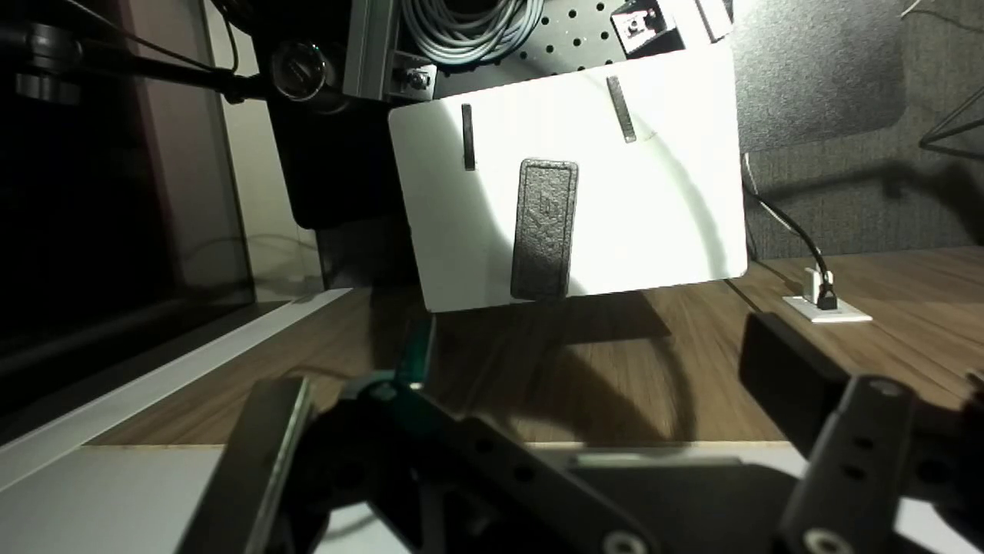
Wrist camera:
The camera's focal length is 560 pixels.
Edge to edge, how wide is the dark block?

5.2 cm.

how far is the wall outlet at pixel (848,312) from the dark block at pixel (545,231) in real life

68.3 cm.

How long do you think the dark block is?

12.5 cm.

